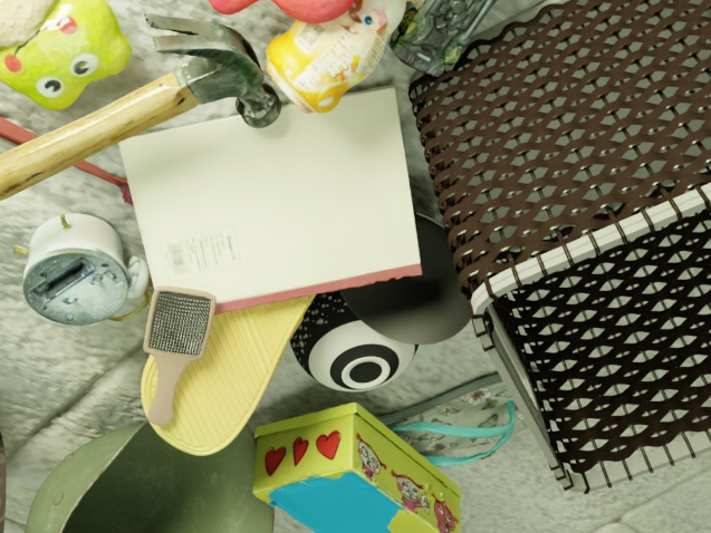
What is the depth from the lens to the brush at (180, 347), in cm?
82.0
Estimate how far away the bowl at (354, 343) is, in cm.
91.3
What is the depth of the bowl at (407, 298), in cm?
84.3
